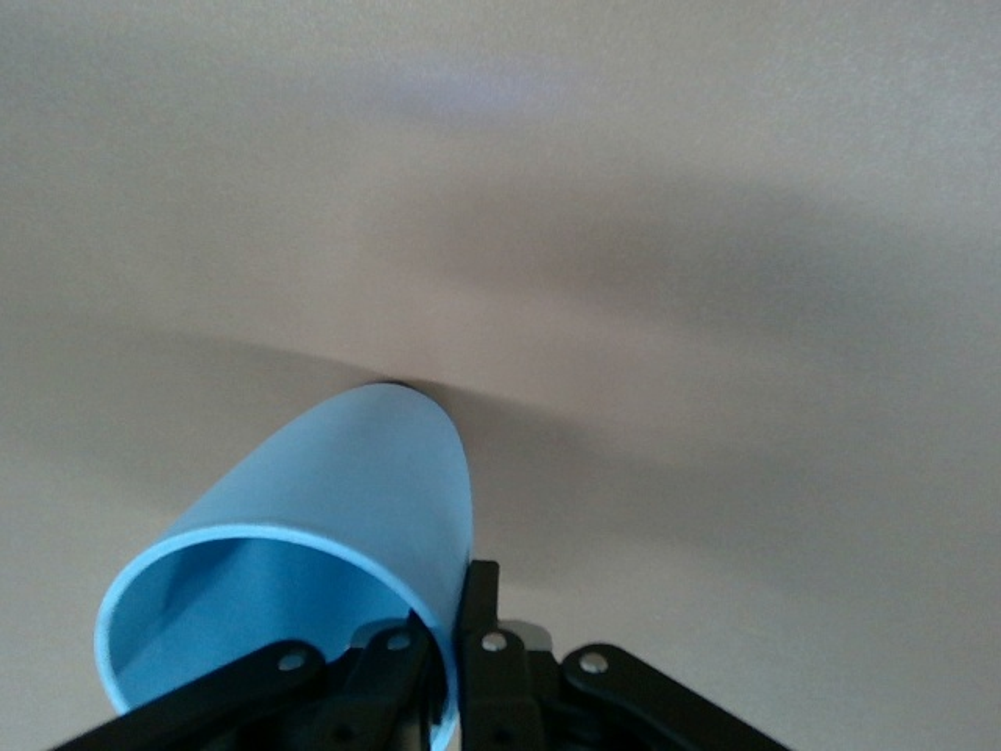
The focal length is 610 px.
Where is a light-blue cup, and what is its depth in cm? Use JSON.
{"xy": [335, 532], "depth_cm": 12.8}
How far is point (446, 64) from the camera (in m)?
0.171
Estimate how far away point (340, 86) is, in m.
0.174
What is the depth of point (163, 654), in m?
0.148
